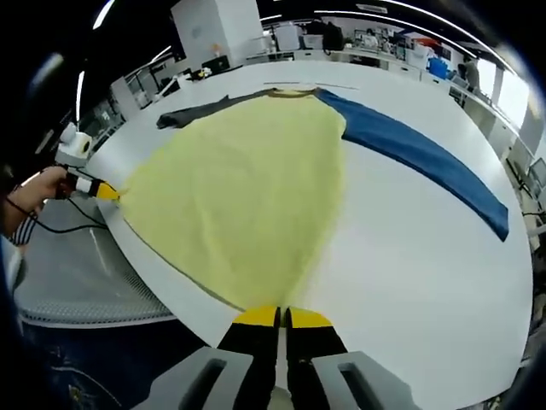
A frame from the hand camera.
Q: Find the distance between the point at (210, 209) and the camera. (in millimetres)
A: about 184 millimetres
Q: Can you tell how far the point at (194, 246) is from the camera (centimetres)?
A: about 16.6 centimetres
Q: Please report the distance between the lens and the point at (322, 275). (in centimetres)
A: about 13.2 centimetres
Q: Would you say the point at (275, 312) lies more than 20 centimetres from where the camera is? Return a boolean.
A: false
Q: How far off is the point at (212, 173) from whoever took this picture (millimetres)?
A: about 213 millimetres
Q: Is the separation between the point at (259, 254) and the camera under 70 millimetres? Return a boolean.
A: false
